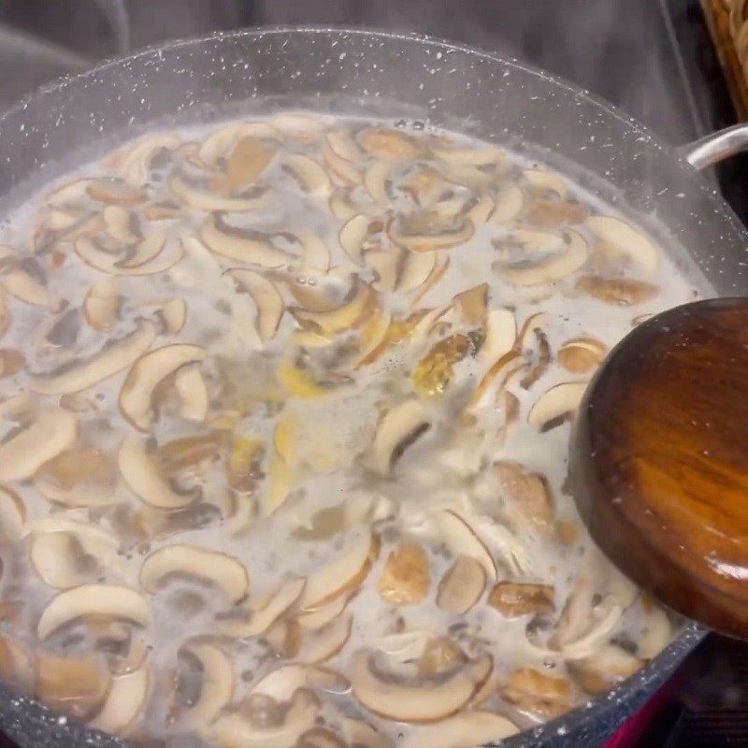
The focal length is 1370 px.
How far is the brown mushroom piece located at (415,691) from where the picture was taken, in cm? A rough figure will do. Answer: ~43 centimeters
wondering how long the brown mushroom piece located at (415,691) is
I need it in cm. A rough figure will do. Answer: ~4 centimeters
